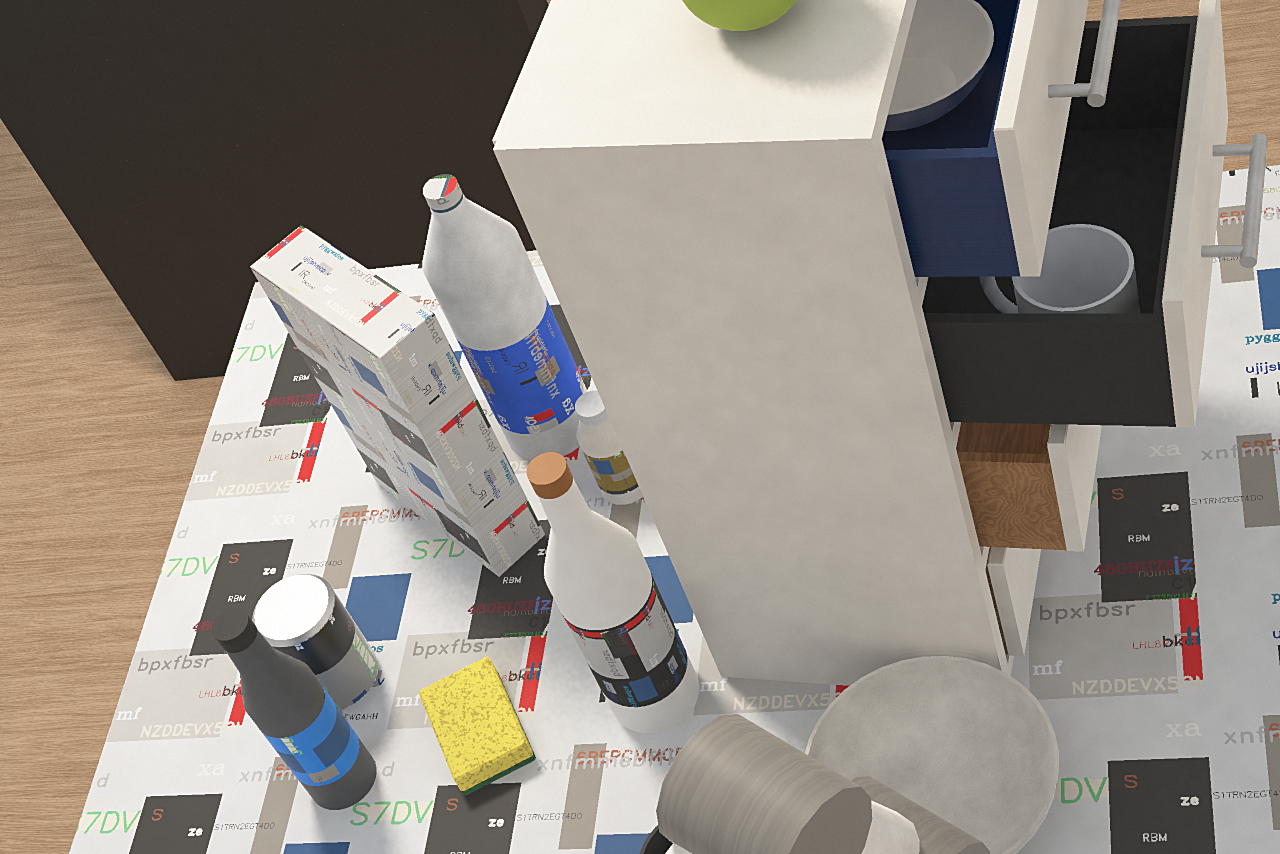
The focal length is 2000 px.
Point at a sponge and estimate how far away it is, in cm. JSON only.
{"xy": [476, 726], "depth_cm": 165.3}
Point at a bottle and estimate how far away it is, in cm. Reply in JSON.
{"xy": [604, 451], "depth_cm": 174.5}
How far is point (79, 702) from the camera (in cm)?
282.1
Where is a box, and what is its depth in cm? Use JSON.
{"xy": [400, 397], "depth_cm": 160.6}
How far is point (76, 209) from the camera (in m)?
2.920
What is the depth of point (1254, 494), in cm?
162.6
